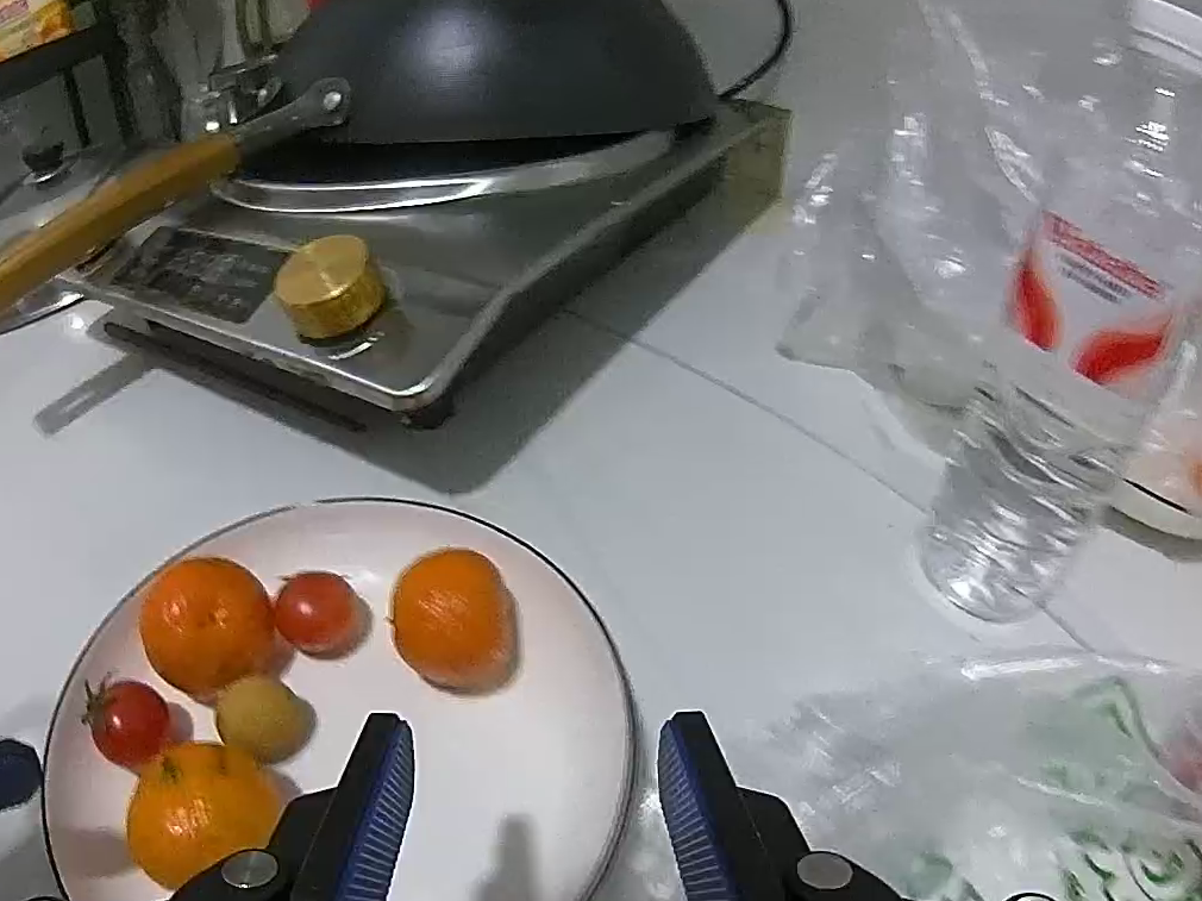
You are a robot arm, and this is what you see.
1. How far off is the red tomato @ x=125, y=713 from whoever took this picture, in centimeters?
Roughly 19.3 cm.
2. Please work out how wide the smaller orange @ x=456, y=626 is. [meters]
roughly 0.036 m
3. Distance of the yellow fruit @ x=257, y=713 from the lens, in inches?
It's about 7.8 in away.
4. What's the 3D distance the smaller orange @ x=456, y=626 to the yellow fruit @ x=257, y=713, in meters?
It's about 0.064 m.
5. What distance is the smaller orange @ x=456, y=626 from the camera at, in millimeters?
That's 207 mm.
